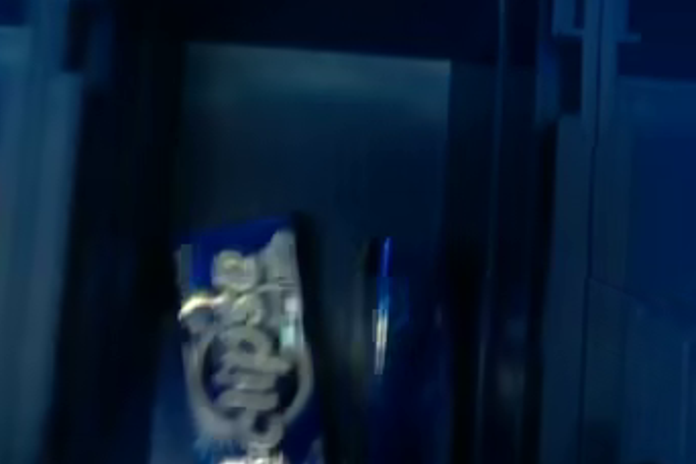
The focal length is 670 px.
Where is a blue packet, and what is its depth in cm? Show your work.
Position in the image: (251, 383)
Edge pixels: (185, 378), (310, 360)
Size in the image = sqrt((310 - 185)^2 + (378 - 360)^2) = 126 px
Physical size: about 3.2 cm
Distance = focal length * physical size / size in the image = 670 * 3.2 / 126 = 17.0 cm
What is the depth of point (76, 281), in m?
0.124
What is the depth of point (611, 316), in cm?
11.8
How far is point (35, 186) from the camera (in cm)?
11.7
